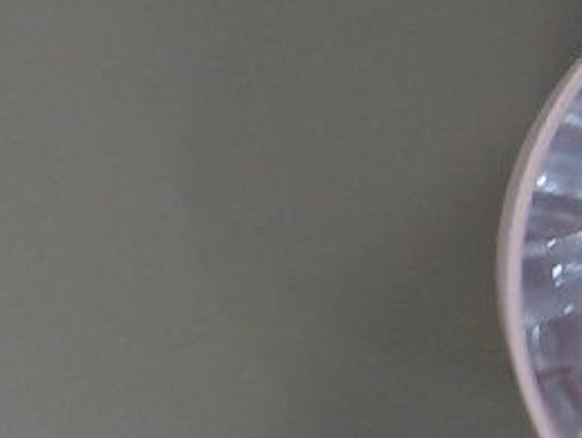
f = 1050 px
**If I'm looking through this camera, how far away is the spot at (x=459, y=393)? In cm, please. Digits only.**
38.8

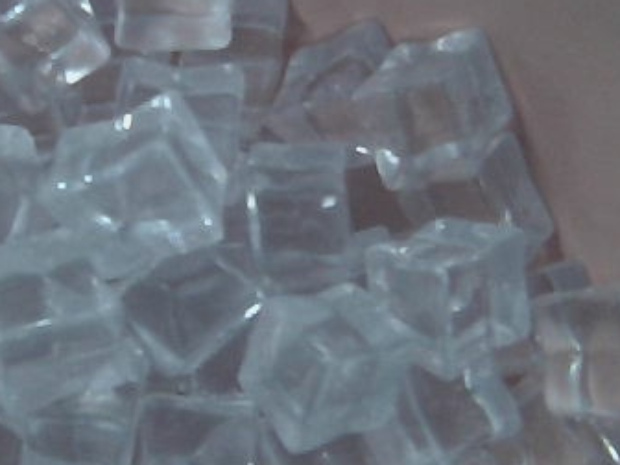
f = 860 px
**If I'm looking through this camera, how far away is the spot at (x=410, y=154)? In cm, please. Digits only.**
18.7

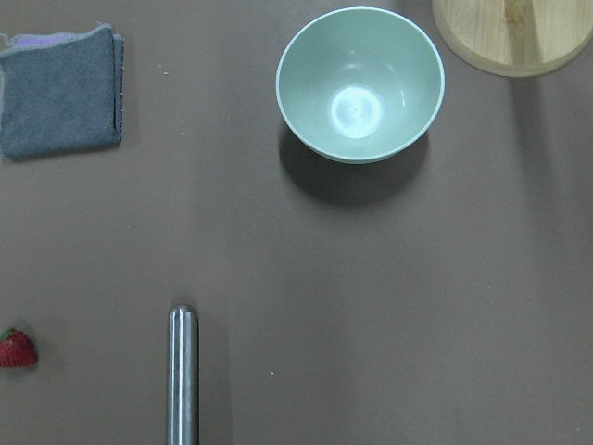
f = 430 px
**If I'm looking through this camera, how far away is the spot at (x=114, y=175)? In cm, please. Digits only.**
40.6

